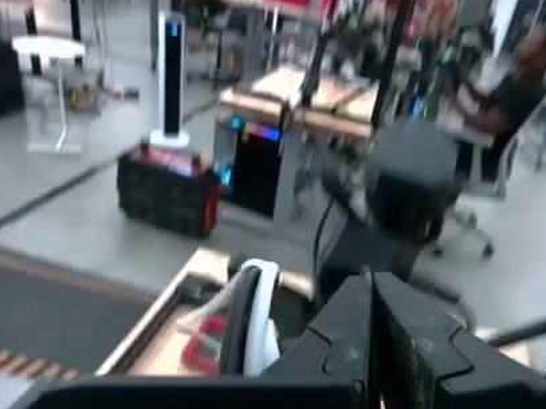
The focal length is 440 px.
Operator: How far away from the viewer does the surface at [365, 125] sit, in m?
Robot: Estimated at 2.144 m.
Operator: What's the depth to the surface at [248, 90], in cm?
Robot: Estimated at 243.3 cm.
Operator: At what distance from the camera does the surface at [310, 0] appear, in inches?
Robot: That's 181.7 in.
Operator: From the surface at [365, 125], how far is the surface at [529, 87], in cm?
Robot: Approximately 95.6 cm.
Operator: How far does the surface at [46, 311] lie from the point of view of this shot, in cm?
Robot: Somewhere near 188.2 cm.
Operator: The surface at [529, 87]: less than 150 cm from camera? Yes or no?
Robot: no
